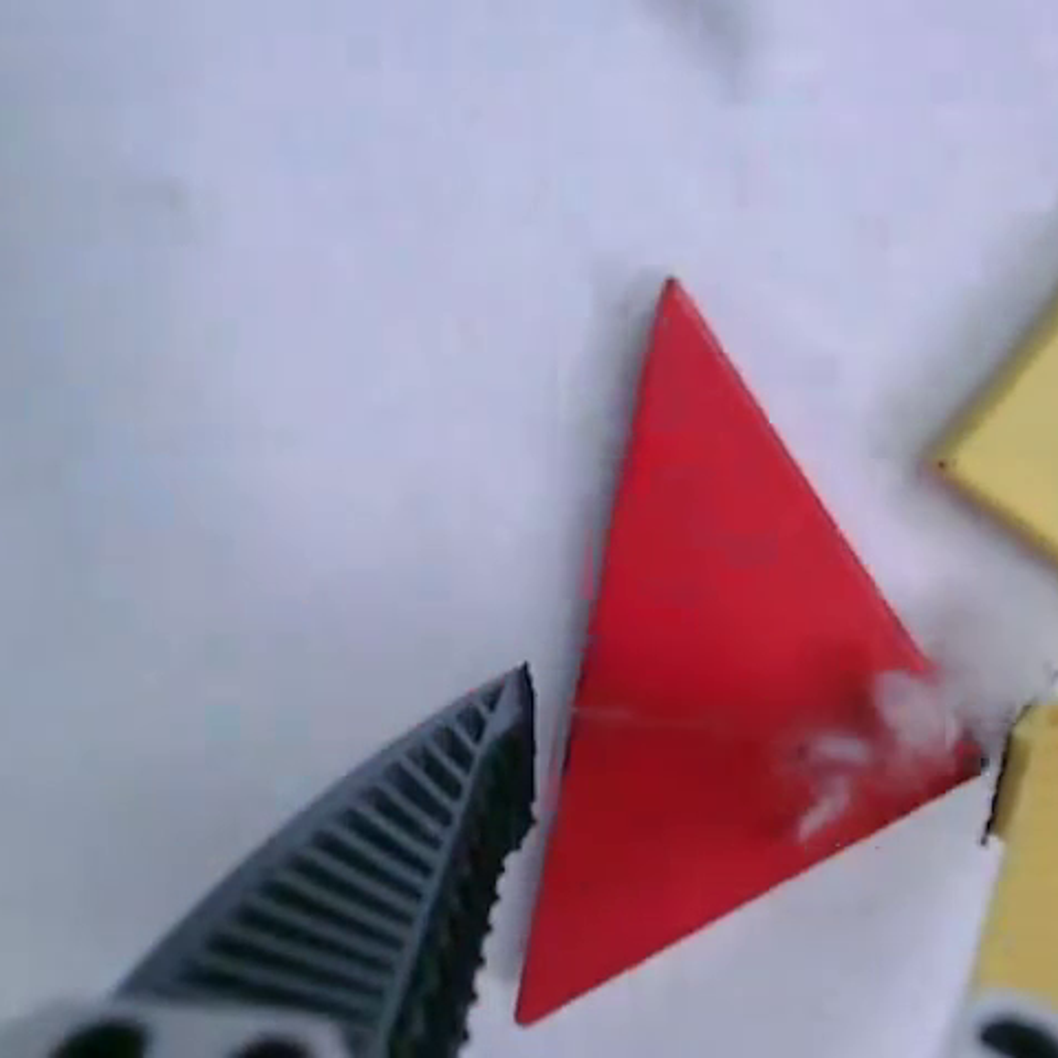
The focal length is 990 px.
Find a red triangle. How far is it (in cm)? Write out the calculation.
Location: (737, 704)
Edge pixels: (585, 649), (970, 722)
Span in the image = sqrt((970 - 585)^2 + (722 - 649)^2) = 392 px
Physical span: about 4.7 cm
Distance = focal length * physical span / span in the image = 990 * 4.7 / 392 = 11.9 cm
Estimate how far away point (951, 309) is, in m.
0.11
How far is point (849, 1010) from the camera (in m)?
0.13
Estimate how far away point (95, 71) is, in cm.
12.1
